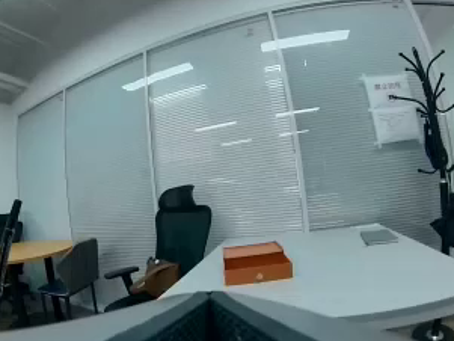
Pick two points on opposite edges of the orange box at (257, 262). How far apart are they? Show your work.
Real size ≈ 25.8 cm
Opposite edges: (225, 267), (288, 259)
Apparent size = √((288 − 225)² + (267 − 259)²) = 64 px
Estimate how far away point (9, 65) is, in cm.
277.4
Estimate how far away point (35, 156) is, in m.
2.418
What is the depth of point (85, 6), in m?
2.292
